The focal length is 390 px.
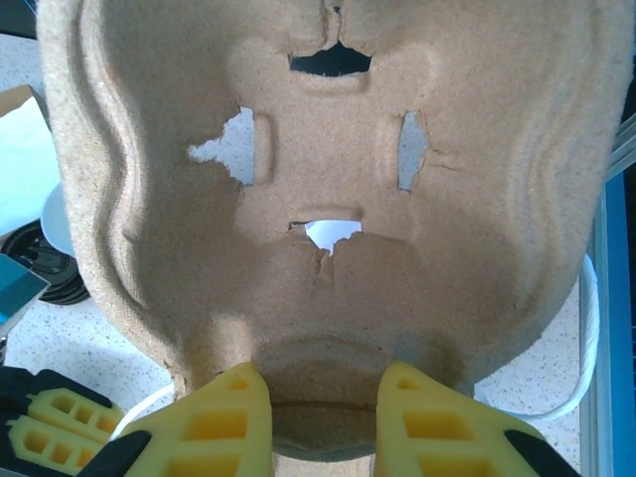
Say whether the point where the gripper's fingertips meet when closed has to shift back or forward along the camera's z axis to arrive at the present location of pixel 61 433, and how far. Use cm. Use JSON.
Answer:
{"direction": "forward", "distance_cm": 8.5}

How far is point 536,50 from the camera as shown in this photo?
0.072 meters

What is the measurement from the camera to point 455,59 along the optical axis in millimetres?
84

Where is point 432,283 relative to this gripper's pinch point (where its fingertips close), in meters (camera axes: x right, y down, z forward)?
(0.027, -0.024, 0.003)

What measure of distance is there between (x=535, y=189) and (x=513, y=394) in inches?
17.89

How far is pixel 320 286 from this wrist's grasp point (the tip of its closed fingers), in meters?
0.024

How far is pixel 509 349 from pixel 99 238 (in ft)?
0.292

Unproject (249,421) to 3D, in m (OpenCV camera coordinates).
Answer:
(-0.012, 0.031, 0.066)

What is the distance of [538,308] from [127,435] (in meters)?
0.081

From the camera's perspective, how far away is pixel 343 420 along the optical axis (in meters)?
0.086

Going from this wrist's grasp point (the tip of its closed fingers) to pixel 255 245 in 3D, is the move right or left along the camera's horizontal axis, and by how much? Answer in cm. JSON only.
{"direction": "left", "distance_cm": 1.8}

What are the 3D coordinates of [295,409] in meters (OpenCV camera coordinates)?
(-0.005, 0.038, 0.087)

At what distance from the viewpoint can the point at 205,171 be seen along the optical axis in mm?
94

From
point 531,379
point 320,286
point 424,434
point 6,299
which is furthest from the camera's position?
point 531,379

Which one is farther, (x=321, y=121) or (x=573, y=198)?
(x=321, y=121)

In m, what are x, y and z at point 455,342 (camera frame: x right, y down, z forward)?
(0.031, 0.023, 0.089)

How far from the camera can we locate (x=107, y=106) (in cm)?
7.2

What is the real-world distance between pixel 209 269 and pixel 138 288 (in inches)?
0.69

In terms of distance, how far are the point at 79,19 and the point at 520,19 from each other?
0.258 feet

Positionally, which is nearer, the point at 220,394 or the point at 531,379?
the point at 220,394

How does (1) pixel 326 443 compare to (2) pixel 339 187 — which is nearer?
(1) pixel 326 443

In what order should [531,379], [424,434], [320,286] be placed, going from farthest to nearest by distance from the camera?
[531,379] → [320,286] → [424,434]

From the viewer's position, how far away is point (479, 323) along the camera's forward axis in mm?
87

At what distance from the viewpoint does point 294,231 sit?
0.107m

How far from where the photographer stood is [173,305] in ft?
0.289

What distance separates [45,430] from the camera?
174mm

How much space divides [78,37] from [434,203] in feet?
0.266
